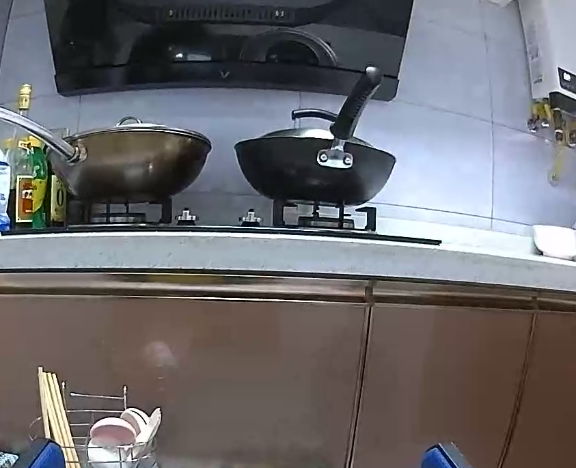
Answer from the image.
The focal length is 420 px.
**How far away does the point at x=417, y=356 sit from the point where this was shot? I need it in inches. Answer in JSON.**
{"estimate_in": 22.0}

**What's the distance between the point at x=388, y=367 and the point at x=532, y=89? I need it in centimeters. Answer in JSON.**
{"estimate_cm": 111.9}

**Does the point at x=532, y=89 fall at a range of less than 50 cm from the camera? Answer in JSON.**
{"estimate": false}

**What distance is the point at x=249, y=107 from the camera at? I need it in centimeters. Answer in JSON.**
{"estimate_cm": 108.4}

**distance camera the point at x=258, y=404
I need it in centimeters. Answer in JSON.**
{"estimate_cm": 53.2}

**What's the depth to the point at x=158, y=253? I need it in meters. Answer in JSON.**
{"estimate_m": 0.501}

